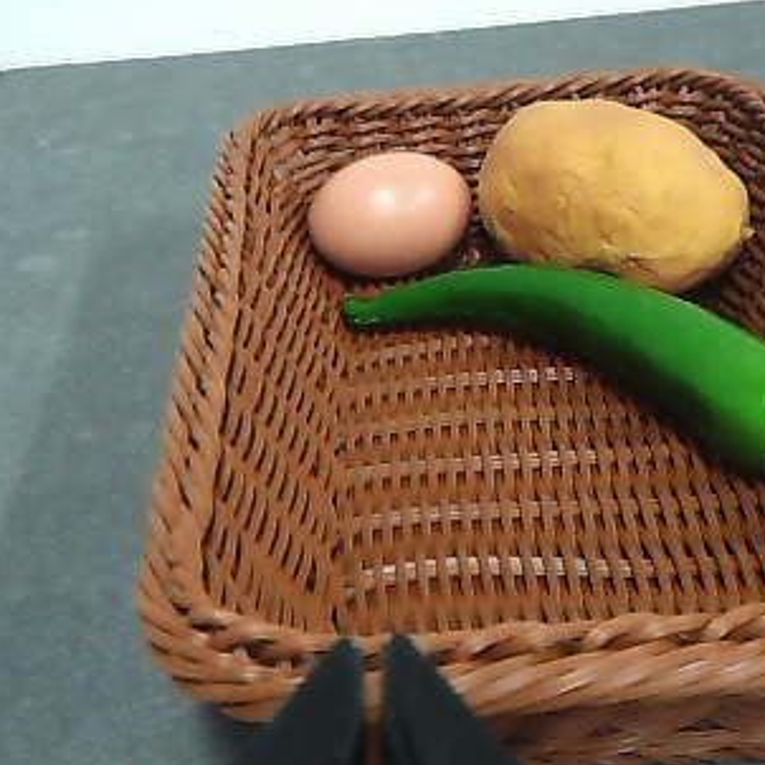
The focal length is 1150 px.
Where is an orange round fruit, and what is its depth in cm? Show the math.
Location: (614, 193)
Opposite edges: (482, 162), (750, 219)
Apparent size = √((750 - 482)² + (219 - 162)²) = 274 px
True size ≈ 9.0 cm
Distance = focal length · true size / apparent size = 1150 · 9.0 / 274 = 37.8 cm
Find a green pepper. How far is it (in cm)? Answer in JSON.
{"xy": [634, 350], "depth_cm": 32.5}
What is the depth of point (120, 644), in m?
0.288
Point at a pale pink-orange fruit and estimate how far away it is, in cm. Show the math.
Location: (386, 211)
Opposite edges: (307, 216), (469, 216)
Apparent size = 469 - 307 = 162 px
True size ≈ 5.7 cm
Distance = focal length · true size / apparent size = 1150 · 5.7 / 162 = 40.5 cm
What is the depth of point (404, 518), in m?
0.310
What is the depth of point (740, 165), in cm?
39.5
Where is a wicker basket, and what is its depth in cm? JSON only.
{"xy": [307, 548], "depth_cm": 28.6}
